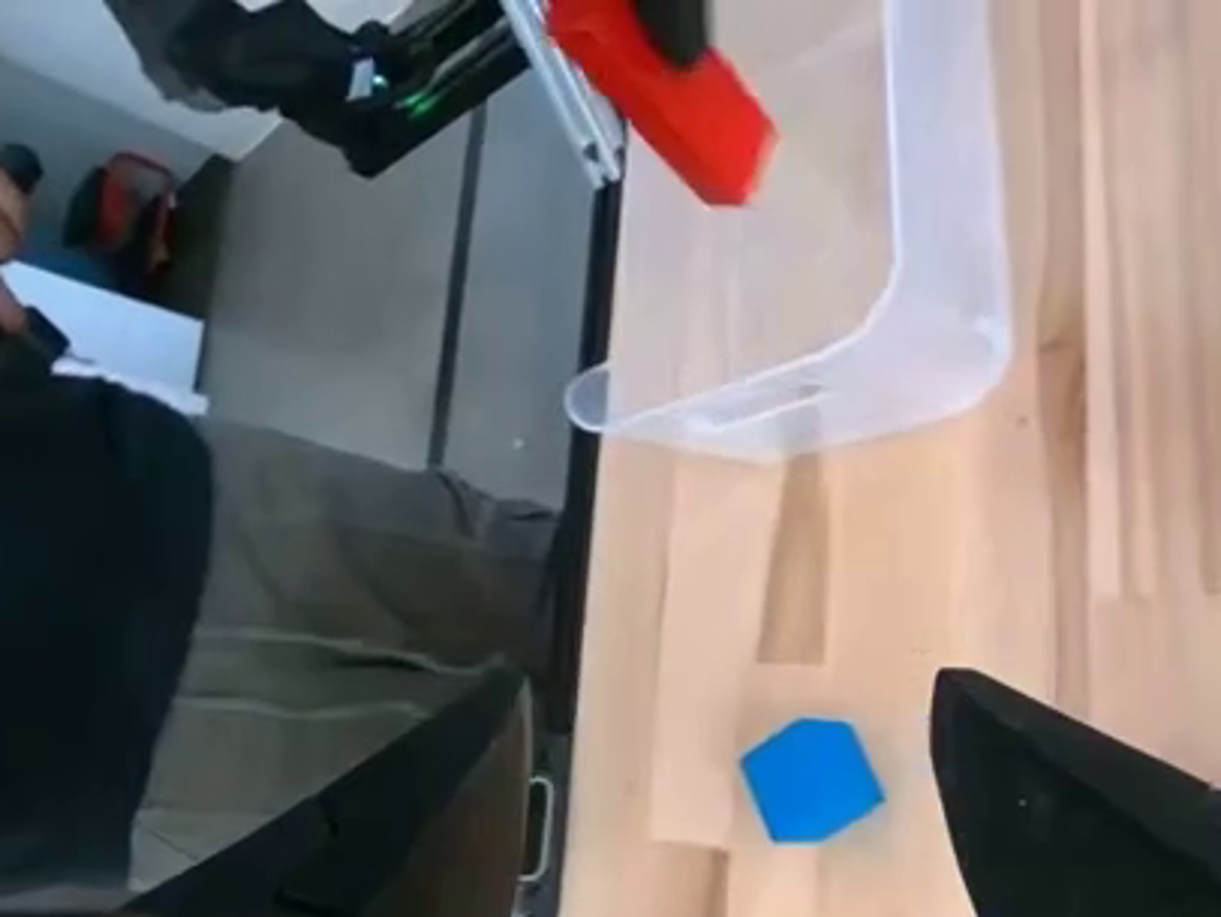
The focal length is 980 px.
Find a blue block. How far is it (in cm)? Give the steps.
Location: (807, 768)
Endpoints: (758, 804), (865, 756)
Apparent size = √((865 − 758)² + (804 − 756)²) = 117 px
True size ≈ 4.0 cm
Depth = focal length × true size / apparent size = 980 × 4.0 / 117 = 33.5 cm
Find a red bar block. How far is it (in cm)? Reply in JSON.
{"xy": [696, 115], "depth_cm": 23.3}
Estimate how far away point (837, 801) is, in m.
0.319
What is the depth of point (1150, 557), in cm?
27.9
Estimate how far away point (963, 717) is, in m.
0.095
